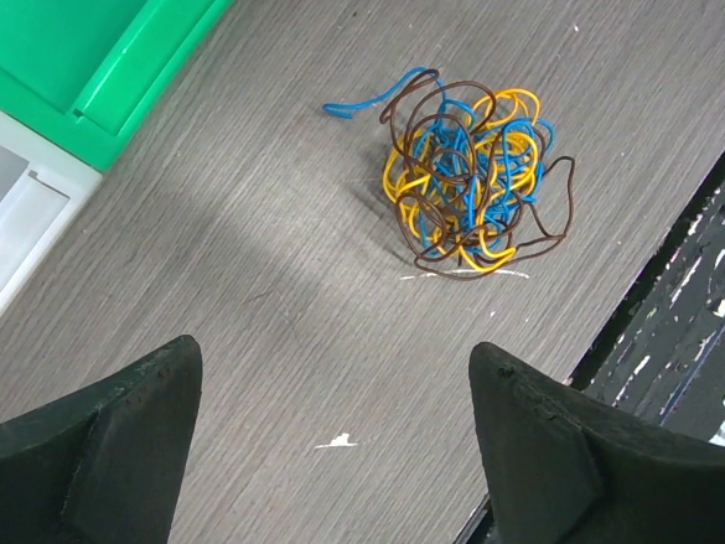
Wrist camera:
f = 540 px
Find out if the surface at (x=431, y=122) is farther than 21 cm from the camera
Yes
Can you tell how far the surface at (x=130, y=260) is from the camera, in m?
About 0.260 m from the camera.
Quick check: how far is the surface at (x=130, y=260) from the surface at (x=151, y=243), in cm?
About 1.3 cm.
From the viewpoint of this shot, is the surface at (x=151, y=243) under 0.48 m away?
Yes
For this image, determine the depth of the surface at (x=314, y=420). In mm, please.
That's 294 mm.
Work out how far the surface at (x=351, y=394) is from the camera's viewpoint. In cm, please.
Roughly 29.8 cm.
